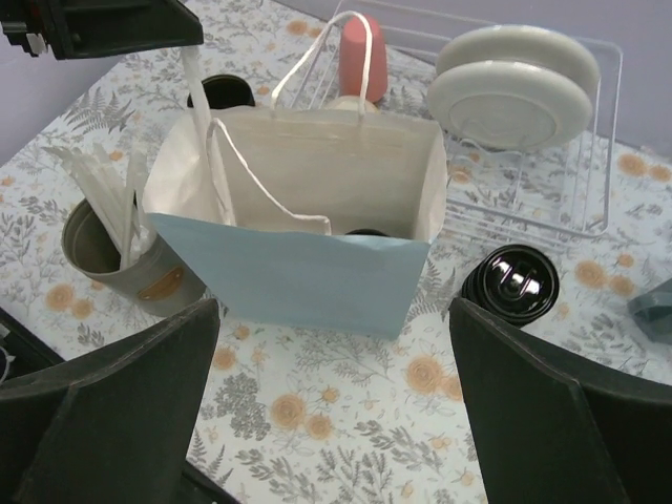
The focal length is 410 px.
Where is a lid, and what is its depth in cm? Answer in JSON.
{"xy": [517, 282], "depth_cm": 47.6}
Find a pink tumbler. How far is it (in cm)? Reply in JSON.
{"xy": [353, 39], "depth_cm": 56.2}
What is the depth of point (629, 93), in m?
0.589
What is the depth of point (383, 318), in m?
0.445
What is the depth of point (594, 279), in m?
0.544
